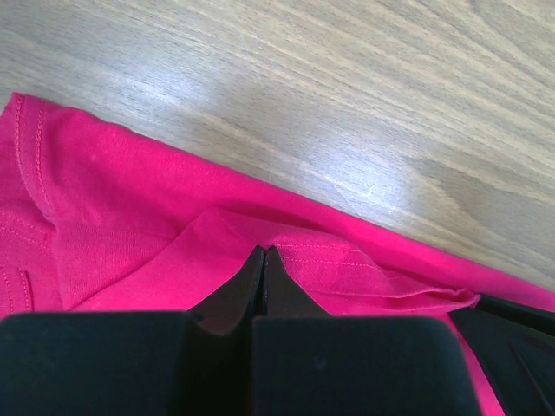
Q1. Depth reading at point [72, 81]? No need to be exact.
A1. 6 inches

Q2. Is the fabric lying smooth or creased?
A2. Creased, with folds.

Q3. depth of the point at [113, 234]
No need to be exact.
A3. 7 inches

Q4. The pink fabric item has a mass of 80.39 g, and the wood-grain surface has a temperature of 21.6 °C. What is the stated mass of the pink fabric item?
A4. The stated mass of the pink fabric item is 80.39 g.

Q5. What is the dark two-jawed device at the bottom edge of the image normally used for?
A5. It is normally used for grasping and holding objects.

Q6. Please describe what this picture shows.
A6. A bright pink piece of fabric with visible stitching lies on a wood-grain surface, with the dark jaws of a gripper in the foreground and another dark gripper-like object holding or touching the fabric at the right.

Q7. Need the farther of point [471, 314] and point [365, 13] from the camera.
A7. point [471, 314]

